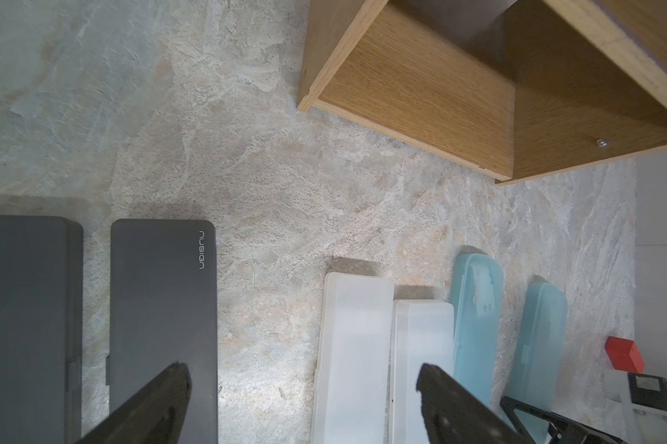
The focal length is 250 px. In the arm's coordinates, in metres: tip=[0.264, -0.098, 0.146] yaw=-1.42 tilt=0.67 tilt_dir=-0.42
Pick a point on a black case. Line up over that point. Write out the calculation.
Black case: pixel (162, 256)
Going straight down, the gripper lands at: (246, 303)
Offset right in the picture ≈ -0.063 m
Offset up in the picture ≈ 0.040 m
Picture right, in the arm's axes = (cos(yaw), sin(yaw)) = (cos(-1.42), sin(-1.42)) = (0.150, -0.989)
Picture up, in the arm's axes = (-sin(yaw), cos(yaw)) = (0.989, 0.150)
Move = offset right × picture right + offset up × picture up = -0.063 × (0.150, -0.989) + 0.040 × (0.989, 0.150) = (0.030, 0.068) m
Goal = tip + move = (0.264, -0.098) + (0.030, 0.068) = (0.294, -0.030) m
Distance to move = √(0.030² + 0.068²) = 0.074 m
Lined up to begin with (within 0.02 m)? 0.074 ≥ 0.02, so no
